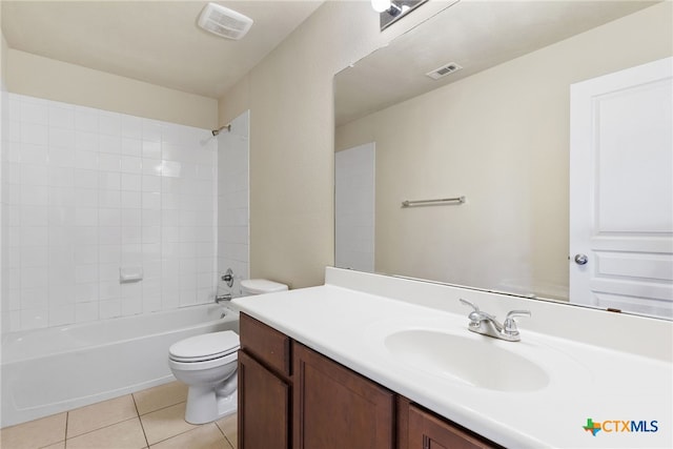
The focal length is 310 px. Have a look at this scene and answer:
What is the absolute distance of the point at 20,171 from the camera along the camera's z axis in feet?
7.27

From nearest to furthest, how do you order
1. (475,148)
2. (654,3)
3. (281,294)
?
1. (654,3)
2. (475,148)
3. (281,294)

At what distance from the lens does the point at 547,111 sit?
0.95 m

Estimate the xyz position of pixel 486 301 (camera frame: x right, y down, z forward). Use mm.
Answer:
(491, 252, 1028)

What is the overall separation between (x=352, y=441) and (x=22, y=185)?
2.81 metres

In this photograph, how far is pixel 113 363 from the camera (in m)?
2.11

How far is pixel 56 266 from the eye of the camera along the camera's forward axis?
2338 millimetres

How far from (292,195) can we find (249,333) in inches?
38.6

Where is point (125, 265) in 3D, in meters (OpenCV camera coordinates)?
(-1.75, 0.34, 2.61)

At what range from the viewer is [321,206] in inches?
70.4

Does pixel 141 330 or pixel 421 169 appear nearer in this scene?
pixel 421 169

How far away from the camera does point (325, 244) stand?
1.76m

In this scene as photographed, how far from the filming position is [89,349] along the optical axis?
80.5 inches

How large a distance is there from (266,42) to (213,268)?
2.04m

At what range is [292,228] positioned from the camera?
6.57ft

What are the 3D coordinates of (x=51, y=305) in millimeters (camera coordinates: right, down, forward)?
(-2103, 597, 2311)

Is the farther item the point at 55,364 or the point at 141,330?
the point at 141,330

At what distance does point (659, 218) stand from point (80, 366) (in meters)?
2.88

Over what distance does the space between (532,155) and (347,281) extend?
0.95m

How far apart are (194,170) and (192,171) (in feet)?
0.05

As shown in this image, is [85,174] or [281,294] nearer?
[281,294]

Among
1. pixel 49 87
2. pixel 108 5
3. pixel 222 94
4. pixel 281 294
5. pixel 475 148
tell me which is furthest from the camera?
pixel 222 94

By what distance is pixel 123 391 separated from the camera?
2.13m
